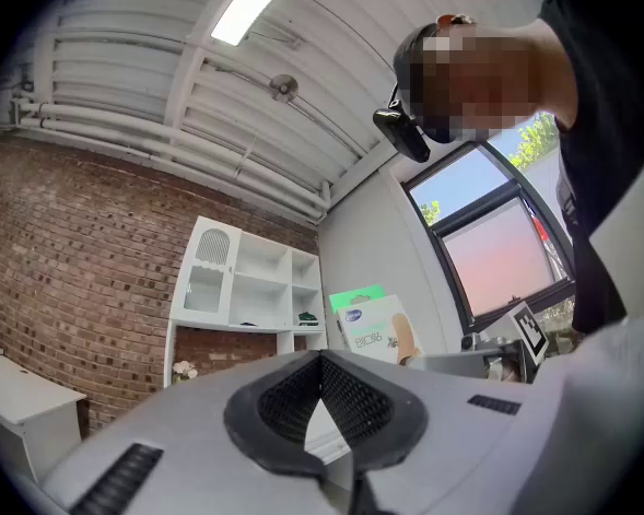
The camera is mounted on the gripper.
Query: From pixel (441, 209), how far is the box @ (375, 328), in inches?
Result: 68.2 inches
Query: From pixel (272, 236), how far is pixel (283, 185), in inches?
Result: 21.3 inches
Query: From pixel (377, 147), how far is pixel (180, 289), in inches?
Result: 84.2 inches
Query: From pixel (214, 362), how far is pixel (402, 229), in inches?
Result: 68.9 inches
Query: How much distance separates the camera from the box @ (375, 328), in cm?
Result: 14.2 centimeters
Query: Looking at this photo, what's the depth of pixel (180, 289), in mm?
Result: 697 millimeters
